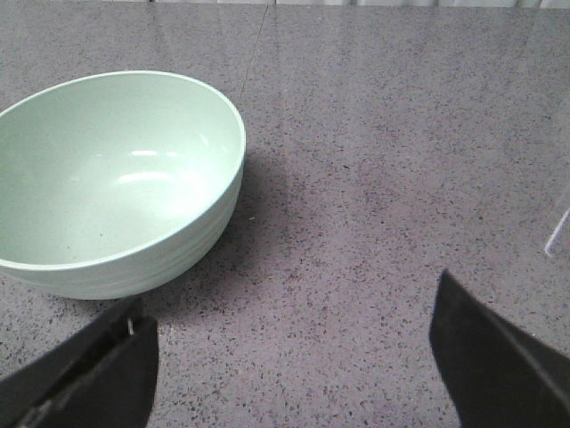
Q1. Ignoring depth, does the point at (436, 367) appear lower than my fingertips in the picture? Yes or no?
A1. yes

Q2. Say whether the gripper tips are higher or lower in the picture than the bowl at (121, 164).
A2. lower

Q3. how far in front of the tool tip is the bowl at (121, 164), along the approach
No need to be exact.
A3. ~0.28 meters

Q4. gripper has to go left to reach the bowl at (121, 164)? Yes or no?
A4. yes

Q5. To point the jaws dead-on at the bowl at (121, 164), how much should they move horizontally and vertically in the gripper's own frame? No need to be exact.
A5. 0.15 meters left and 0.03 meters down

